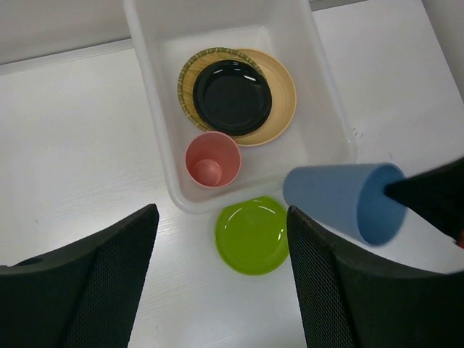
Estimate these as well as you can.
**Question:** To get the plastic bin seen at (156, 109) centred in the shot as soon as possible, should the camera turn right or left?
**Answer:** left

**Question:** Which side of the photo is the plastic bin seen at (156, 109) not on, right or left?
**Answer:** right

